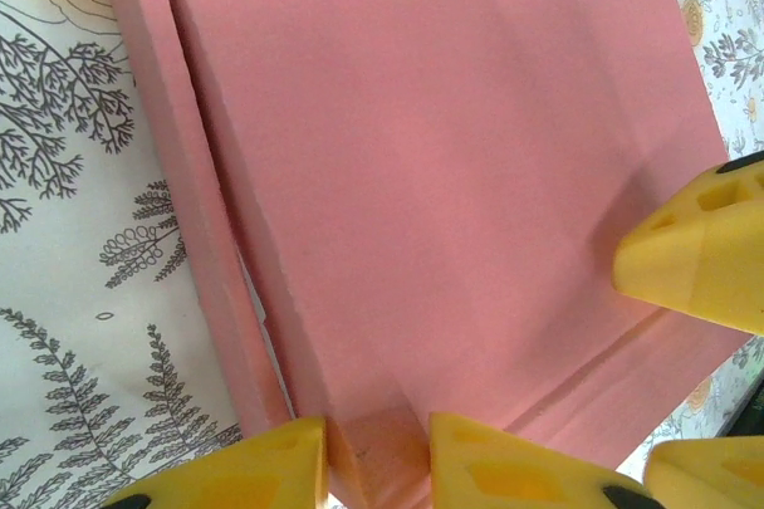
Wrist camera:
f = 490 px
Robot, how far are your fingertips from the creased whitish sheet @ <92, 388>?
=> 64 mm
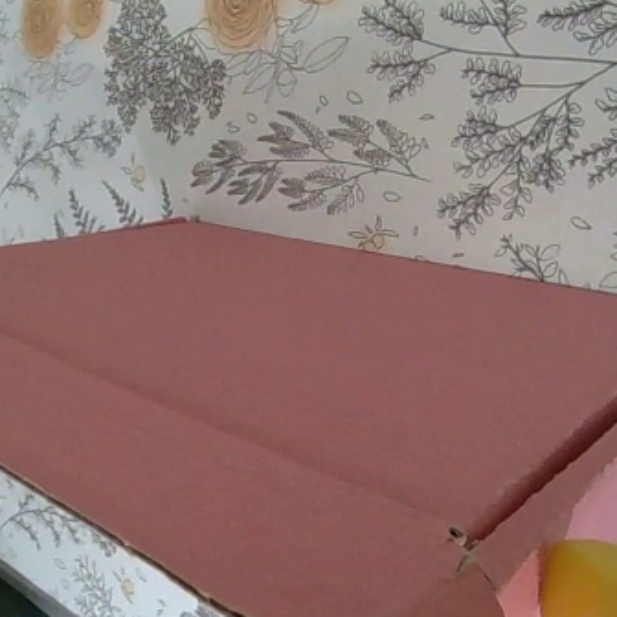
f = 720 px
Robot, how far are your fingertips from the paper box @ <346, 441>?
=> 28 mm
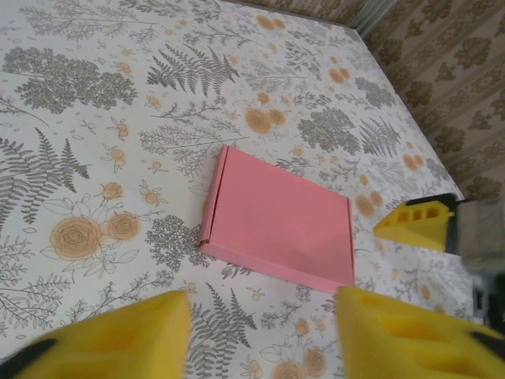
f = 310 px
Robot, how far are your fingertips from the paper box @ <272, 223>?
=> 265 mm
